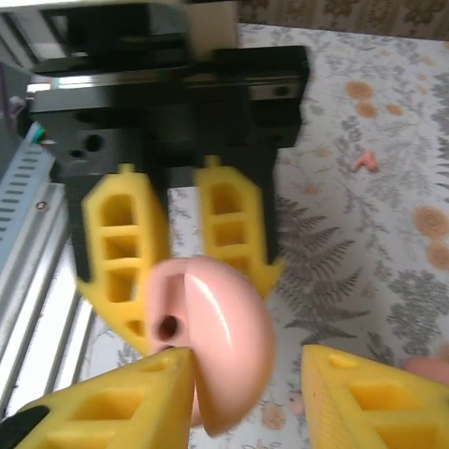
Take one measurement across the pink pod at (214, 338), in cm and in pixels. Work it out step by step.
Real size ≈ 4.5 cm
Edge pixels: (170, 259), (252, 407)
Apparent size = √((252 - 170)² + (407 - 259)²) = 169 px
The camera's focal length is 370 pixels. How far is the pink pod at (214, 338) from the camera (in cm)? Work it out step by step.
Depth = focal length × real size / apparent size = 370 × 4.5 / 169 = 9.9 cm
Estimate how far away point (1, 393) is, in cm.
27.2
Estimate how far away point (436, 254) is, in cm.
36.2
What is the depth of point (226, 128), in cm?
11.8
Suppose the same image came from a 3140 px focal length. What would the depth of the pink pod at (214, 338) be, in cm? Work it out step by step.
Depth = focal length × real size / apparent size = 3140 × 4.5 / 169 = 83.6 cm
